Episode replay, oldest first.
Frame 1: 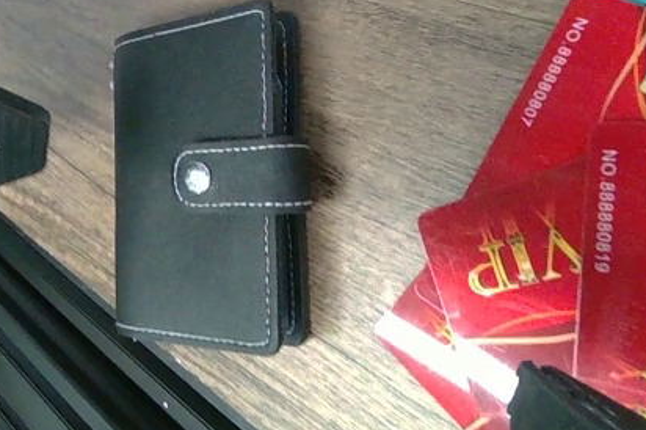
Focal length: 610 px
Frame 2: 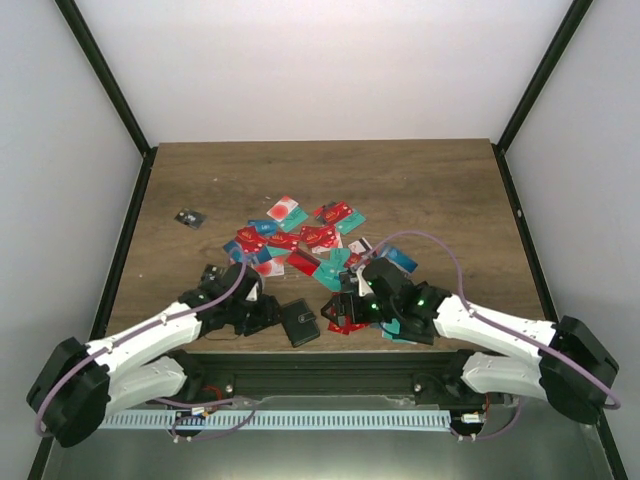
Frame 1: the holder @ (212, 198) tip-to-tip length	10.4 cm
